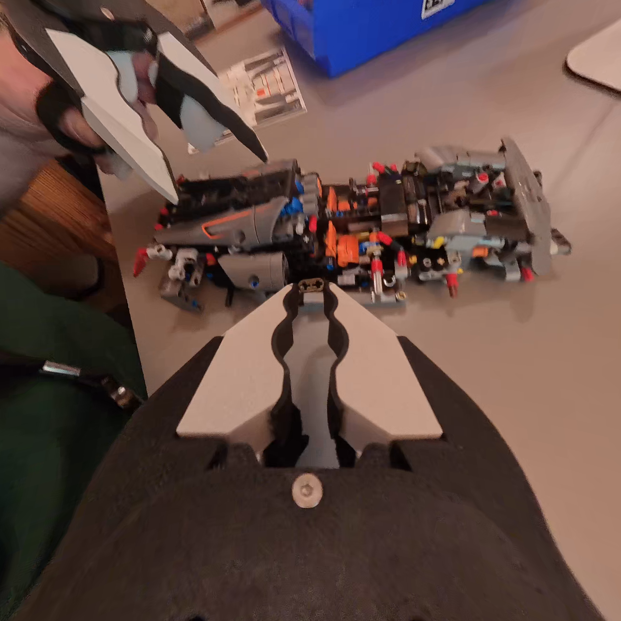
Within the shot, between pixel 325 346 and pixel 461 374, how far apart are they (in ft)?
0.29

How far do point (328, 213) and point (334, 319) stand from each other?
0.11m

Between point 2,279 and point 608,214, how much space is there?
415 mm

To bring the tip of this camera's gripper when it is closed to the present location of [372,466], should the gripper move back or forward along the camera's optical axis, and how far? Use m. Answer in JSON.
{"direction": "back", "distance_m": 0.096}

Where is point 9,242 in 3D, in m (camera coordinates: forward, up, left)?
(0.428, 0.112, 0.494)

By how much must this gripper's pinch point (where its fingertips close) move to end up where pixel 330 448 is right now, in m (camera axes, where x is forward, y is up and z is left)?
(0.010, -0.101, -0.012)

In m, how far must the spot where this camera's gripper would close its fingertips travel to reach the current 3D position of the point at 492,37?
0.37

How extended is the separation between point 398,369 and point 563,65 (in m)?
0.36

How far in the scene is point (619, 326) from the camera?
155 mm

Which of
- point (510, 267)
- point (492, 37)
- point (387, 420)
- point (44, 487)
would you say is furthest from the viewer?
point (492, 37)

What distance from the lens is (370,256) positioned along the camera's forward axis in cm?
18.2

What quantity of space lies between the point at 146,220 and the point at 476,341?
33.3 centimetres

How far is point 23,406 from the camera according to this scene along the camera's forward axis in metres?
0.13

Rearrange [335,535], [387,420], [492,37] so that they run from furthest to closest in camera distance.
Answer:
[492,37]
[387,420]
[335,535]

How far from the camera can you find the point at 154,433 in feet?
0.21

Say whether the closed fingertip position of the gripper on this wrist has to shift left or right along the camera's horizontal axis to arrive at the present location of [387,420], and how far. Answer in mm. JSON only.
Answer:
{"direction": "right", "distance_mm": 19}

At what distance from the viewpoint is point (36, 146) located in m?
0.22

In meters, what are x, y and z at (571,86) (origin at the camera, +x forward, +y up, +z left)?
(0.233, 0.201, -0.233)

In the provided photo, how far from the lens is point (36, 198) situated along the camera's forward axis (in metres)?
0.41

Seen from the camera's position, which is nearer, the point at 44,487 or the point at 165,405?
the point at 165,405

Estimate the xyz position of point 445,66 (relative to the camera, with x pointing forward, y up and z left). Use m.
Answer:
(0.280, 0.263, -0.145)

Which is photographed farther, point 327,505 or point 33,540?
point 33,540

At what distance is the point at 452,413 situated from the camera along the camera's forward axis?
0.07 m

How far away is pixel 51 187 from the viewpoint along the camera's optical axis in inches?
17.69

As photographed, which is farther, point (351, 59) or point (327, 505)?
point (351, 59)

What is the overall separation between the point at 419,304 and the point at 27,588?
0.25 m

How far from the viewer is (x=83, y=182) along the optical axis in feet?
2.12
